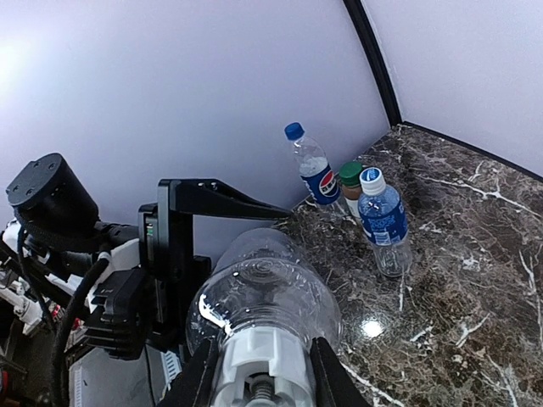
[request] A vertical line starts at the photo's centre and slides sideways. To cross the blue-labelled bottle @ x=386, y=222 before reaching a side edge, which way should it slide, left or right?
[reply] Right
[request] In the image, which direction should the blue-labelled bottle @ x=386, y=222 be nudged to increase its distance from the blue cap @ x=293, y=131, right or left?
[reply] Right
